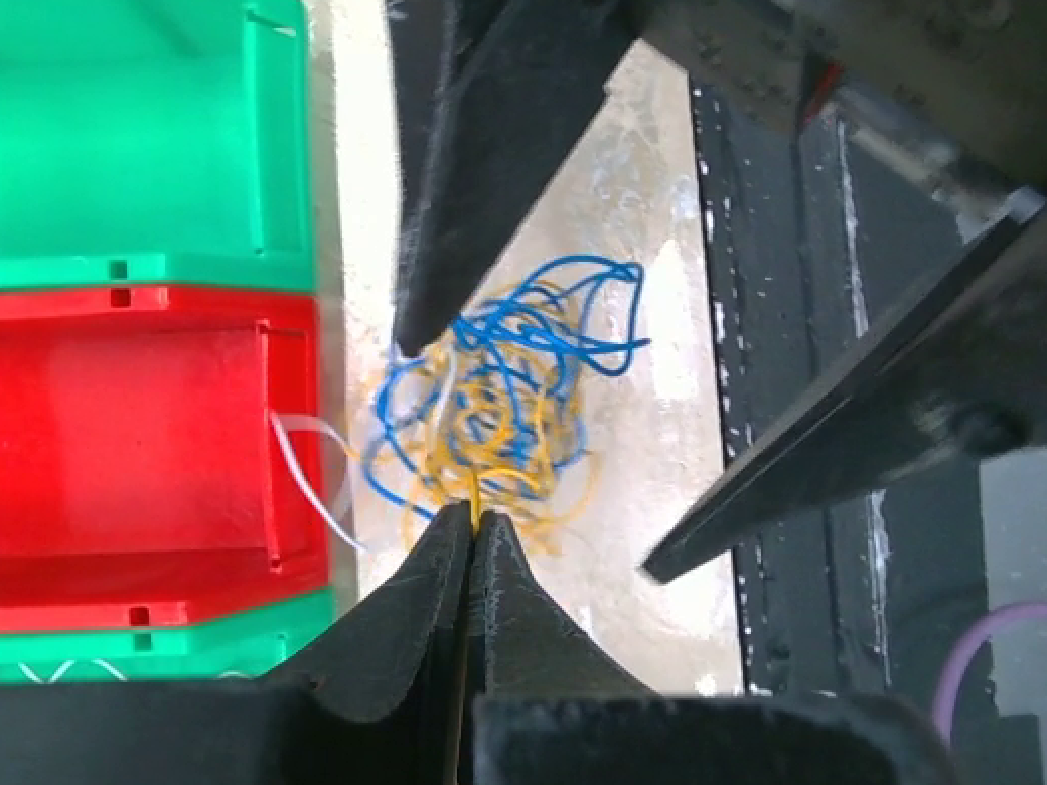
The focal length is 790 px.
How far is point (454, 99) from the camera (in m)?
0.119
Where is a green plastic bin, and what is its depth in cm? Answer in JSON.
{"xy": [87, 101], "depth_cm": 34.4}
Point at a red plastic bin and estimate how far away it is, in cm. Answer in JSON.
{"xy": [73, 472], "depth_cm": 34.8}
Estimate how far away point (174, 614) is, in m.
0.273
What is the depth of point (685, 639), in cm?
35.4
